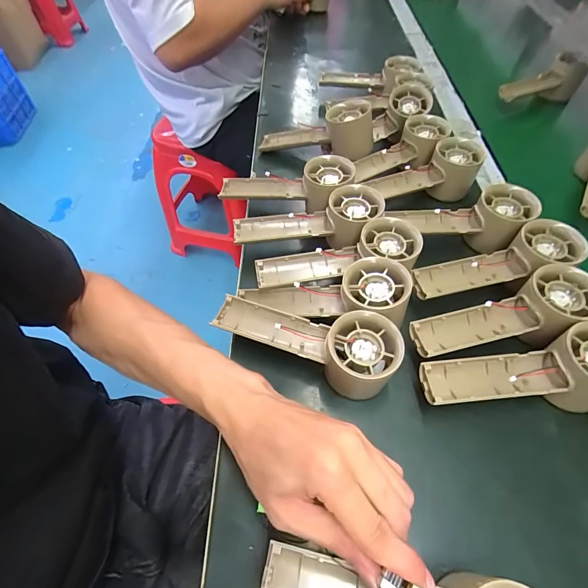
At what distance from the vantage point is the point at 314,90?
0.595 metres

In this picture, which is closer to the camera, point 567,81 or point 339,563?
point 339,563

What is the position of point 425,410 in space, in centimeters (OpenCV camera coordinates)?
(10.9, 9.6, 27.8)

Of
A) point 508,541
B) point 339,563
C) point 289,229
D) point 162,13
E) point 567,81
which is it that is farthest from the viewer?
point 162,13

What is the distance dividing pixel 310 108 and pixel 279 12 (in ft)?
1.176

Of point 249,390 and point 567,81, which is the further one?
point 567,81

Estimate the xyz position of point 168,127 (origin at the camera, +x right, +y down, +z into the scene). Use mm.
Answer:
(-383, -507, 1021)

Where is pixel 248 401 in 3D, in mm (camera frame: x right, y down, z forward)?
(-32, 76, 236)

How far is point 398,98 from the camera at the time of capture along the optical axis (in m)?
0.470

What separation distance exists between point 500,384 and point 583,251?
0.499 feet

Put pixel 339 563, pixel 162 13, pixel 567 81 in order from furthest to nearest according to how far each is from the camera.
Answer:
pixel 162 13 → pixel 567 81 → pixel 339 563

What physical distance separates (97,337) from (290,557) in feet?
0.780

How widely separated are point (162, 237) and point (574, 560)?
1902 millimetres

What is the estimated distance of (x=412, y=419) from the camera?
10.72 inches

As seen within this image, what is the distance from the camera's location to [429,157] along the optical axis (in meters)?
0.423

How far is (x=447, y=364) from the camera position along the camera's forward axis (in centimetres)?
27.3

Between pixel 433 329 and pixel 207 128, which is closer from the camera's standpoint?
pixel 433 329

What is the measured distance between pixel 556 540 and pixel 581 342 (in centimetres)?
14.1

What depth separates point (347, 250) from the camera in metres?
0.339

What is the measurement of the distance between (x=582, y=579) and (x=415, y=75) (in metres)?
0.598

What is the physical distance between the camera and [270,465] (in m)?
0.193

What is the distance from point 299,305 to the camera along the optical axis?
33.1 centimetres

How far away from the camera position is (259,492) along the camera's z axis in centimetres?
20.1
